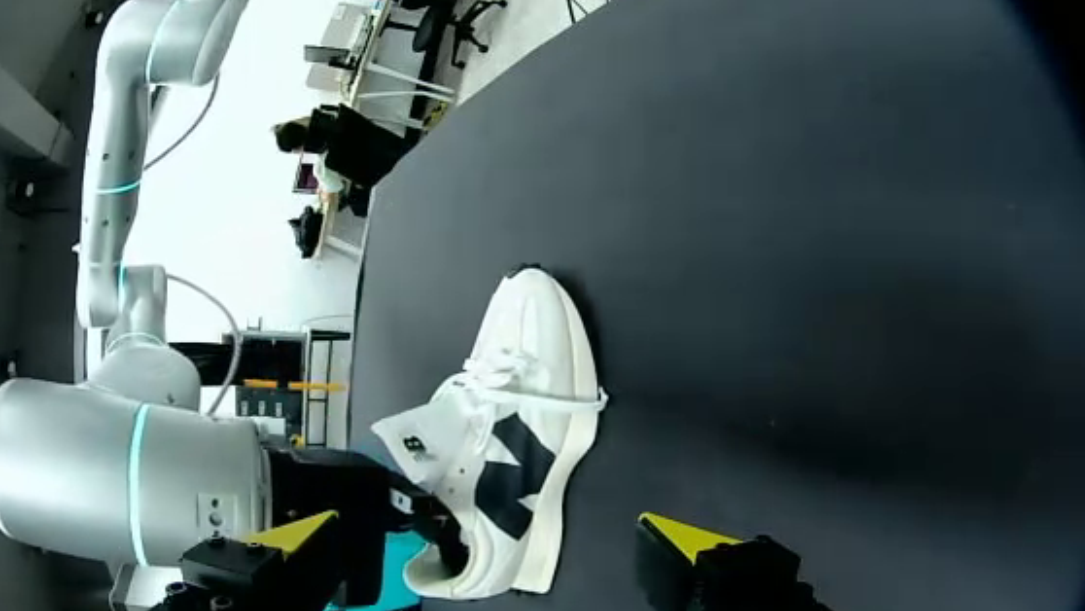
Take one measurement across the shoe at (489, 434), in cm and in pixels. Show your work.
Physical span ≈ 12.9 cm
Edges: (410, 411), (577, 461)
Apparent span = sqrt((577 - 410)^2 + (461 - 411)^2) = 174 px
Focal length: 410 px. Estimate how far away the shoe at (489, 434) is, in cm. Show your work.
Depth = focal length * physical span / apparent span = 410 * 12.9 / 174 = 30.4 cm
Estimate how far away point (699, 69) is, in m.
0.215
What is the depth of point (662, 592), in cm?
7.7
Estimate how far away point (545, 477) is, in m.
0.297
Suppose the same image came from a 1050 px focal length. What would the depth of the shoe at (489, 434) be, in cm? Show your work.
Depth = focal length * physical span / apparent span = 1050 * 12.9 / 174 = 77.8 cm
